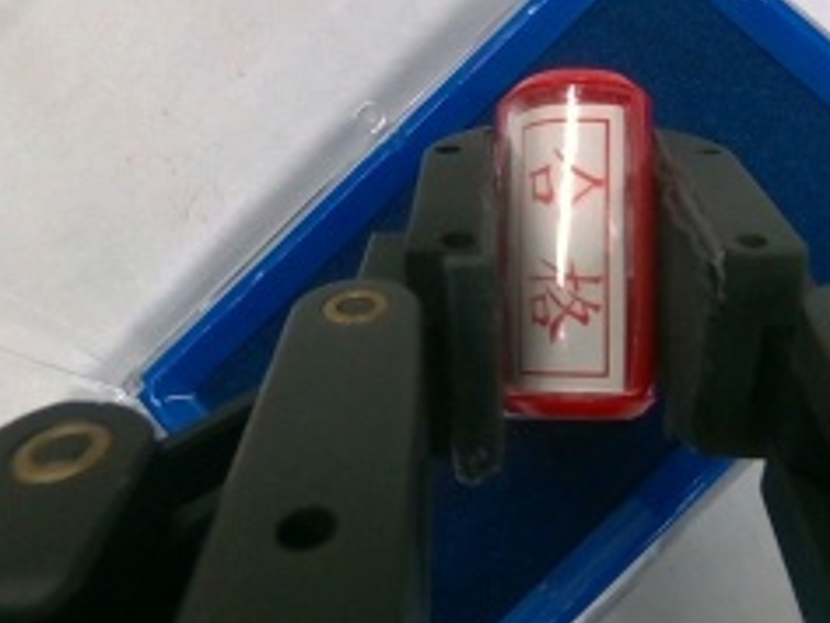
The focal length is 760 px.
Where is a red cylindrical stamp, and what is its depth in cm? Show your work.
Location: (572, 148)
Edges: (574, 71), (574, 418)
Span in the image = 418 - 71 = 347 px
Actual span ≈ 4.7 cm
Distance from the camera = focal length · actual span / span in the image = 760 · 4.7 / 347 = 10.3 cm
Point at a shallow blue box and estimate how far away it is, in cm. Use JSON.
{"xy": [656, 8], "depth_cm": 13.6}
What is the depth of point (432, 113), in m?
0.136
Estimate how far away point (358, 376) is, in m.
0.070
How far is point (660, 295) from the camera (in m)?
0.105
